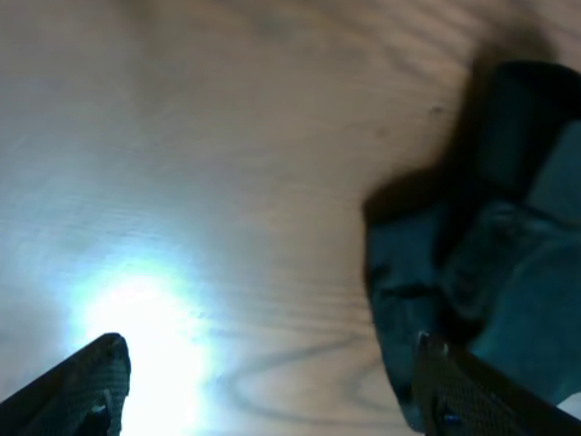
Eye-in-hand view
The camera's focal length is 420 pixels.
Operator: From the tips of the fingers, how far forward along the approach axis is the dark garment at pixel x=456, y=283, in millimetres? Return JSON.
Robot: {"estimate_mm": 137}
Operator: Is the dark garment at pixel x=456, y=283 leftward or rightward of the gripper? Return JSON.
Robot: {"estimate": "right"}
